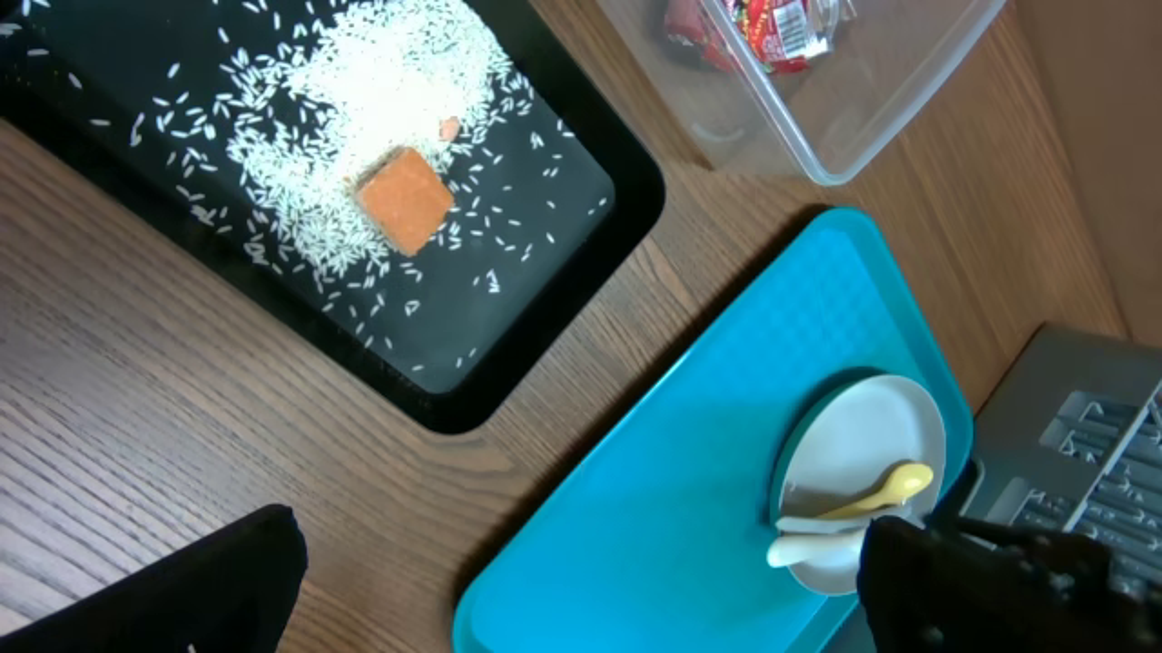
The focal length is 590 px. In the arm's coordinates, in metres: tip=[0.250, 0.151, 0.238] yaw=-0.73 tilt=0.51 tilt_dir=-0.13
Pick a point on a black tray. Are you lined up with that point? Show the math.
Black tray: at (614, 196)
Where the gripper would land: (389, 314)
Error right in the picture ≈ 0.130 m
Error up in the picture ≈ 0.064 m
Picture right, in the arm's axes = (cos(yaw), sin(yaw)) = (cos(-0.73), sin(-0.73)) = (0.745, -0.667)
Picture up, in the arm's axes = (-sin(yaw), cos(yaw)) = (0.667, 0.745)
Move = error right · picture right + error up · picture up = 0.130 · (0.745, -0.667) + 0.064 · (0.667, 0.745) = (0.140, -0.039) m
Target = tip + move = (0.250, 0.151) + (0.140, -0.039) = (0.390, 0.112) m
Distance to move = √(0.140² + (-0.039)²) = 0.145 m
Lined up (within 0.02 m)? 0.145 ≥ 0.02, so no
